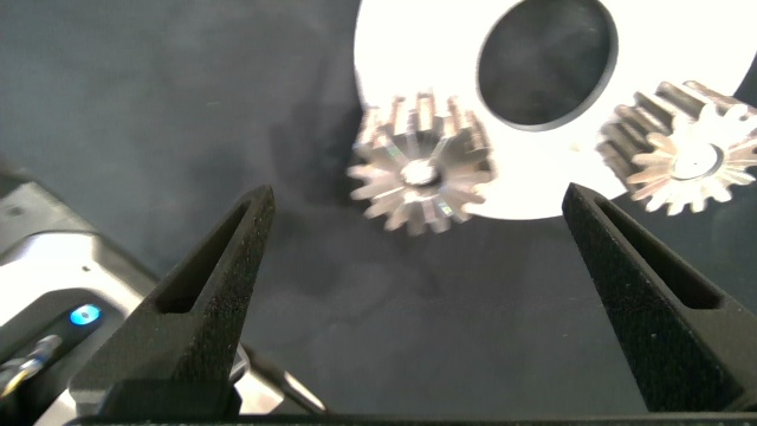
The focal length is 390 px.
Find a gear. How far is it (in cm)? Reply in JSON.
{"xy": [421, 146], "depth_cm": 11.5}
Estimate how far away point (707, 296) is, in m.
0.08
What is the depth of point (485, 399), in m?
0.28
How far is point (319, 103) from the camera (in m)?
0.17
